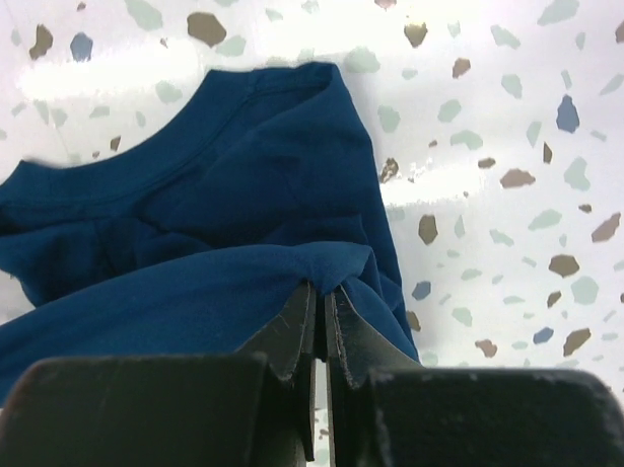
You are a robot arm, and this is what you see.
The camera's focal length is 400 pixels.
(1) How far away from the viewer does pixel x=399, y=32 sit?
Solution: 21.3 centimeters
(2) How far away from the viewer does pixel x=414, y=261 sit?
Solution: 26.5 centimeters
(3) How far away from the viewer does pixel x=208, y=130 sit?
Solution: 23.6 centimeters
(4) How far away from the viewer does pixel x=238, y=120 sit?
Solution: 23.4 centimeters
(5) How far away from the viewer does pixel x=385, y=9 sit?
Solution: 21.0 centimeters
(6) How far away from the viewer does pixel x=75, y=177 sit?
Solution: 25.0 centimeters
(7) How far off is pixel x=169, y=106 from whoever took this picture?
Solution: 23.3 centimeters
(8) Please determine how far apart pixel x=208, y=130 and pixel x=414, y=261 are.
Solution: 15.4 centimeters
